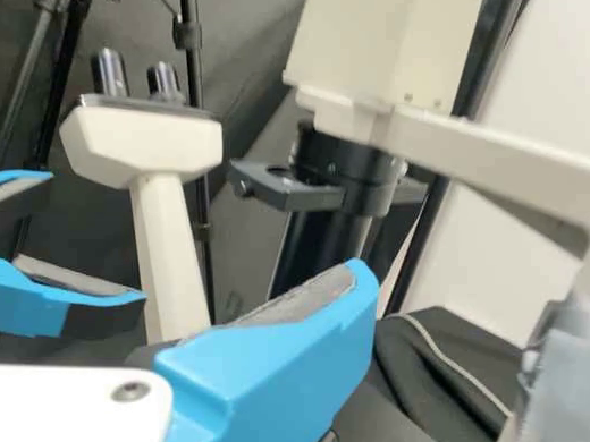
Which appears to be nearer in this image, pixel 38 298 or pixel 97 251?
pixel 38 298

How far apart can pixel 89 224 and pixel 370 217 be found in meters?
0.76

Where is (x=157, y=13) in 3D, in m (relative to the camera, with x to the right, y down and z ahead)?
(-0.213, -0.323, 0.762)

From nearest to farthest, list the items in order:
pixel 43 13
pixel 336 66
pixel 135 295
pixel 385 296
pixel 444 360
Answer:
pixel 336 66
pixel 135 295
pixel 43 13
pixel 444 360
pixel 385 296

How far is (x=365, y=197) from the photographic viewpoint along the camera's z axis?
252 mm

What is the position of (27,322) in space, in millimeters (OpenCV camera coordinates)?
(-145, 55, 272)

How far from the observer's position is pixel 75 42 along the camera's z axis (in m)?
0.69

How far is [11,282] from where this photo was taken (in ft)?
0.87

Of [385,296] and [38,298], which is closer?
[38,298]

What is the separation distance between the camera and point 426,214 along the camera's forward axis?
3.638 ft

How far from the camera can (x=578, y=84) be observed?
887 mm

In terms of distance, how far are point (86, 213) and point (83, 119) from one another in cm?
54.1

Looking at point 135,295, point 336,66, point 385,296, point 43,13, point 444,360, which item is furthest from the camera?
point 385,296

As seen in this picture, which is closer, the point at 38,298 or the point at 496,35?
the point at 38,298

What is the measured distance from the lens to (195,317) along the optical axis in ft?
1.32

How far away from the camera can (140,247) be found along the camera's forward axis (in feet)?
1.37

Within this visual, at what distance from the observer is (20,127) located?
74.9 cm

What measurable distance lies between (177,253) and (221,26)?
0.52 metres

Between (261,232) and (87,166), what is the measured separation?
28.75 inches

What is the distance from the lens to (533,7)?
93.5 cm

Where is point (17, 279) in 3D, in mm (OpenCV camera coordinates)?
(-150, 32, 270)

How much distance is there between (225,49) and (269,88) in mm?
124

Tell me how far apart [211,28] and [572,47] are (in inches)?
25.07
